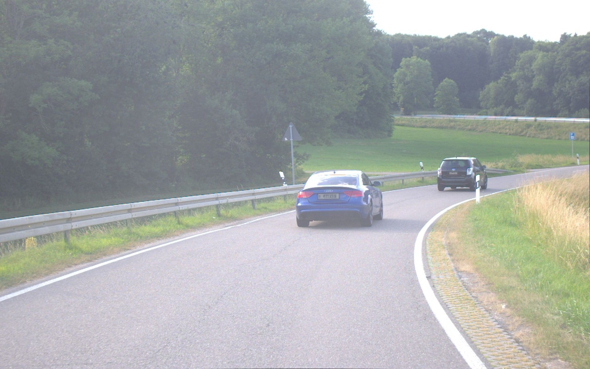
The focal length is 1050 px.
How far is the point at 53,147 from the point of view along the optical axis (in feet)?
227

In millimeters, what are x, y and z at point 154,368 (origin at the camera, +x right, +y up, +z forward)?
(-1058, -1419, 8034)

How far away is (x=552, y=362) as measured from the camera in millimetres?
8896

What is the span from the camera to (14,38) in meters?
74.4

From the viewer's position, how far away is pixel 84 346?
9.13 metres

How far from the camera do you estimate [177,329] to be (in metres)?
9.98

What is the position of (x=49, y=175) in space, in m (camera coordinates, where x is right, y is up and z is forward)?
(-16.44, 0.33, 71.25)

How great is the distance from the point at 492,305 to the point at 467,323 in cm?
160

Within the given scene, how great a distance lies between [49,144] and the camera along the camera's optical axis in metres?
68.8

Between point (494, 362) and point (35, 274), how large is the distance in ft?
25.4

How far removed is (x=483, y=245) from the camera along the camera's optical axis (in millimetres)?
20346

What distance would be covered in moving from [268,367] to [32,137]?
6425 centimetres

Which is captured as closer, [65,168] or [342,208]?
[342,208]

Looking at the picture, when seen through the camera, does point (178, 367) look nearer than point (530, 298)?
Yes

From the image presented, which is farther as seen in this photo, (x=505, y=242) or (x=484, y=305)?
(x=505, y=242)

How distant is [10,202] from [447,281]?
196 ft

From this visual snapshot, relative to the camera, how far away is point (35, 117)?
71463mm

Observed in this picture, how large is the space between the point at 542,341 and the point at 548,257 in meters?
8.00

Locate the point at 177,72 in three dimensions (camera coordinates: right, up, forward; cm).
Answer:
(-819, 761, 7472)

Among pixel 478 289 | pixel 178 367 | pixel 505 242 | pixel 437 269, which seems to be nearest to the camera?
pixel 178 367

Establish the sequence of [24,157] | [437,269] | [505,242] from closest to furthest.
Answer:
[437,269] → [505,242] → [24,157]

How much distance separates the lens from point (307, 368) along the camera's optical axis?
8159mm

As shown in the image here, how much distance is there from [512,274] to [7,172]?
59.9 meters
